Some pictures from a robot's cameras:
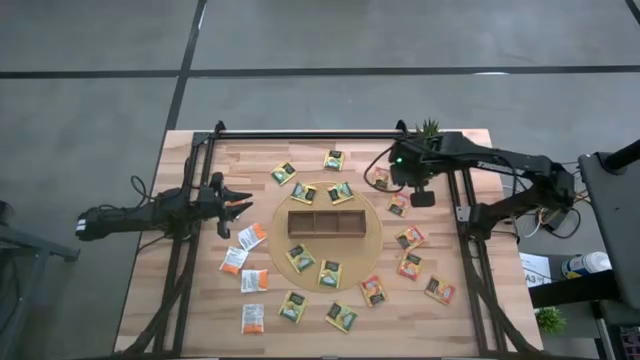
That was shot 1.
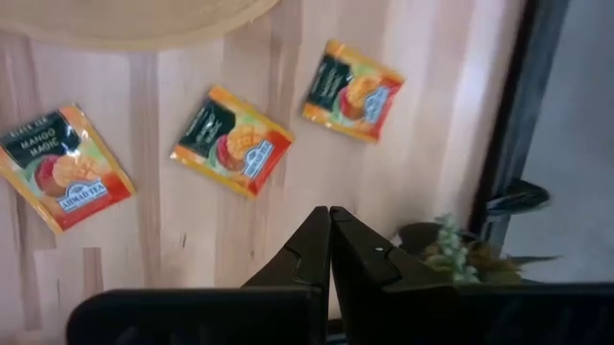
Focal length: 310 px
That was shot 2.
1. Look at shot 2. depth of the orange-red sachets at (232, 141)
24.9 cm
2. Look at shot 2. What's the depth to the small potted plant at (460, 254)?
26.1 cm
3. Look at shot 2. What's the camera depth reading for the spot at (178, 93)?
23.1 cm
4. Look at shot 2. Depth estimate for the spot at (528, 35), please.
29.1 cm
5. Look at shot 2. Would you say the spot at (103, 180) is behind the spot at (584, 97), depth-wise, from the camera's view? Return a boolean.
false
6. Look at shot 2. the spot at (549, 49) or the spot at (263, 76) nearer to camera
the spot at (263, 76)
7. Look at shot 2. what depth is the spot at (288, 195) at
27.8 cm
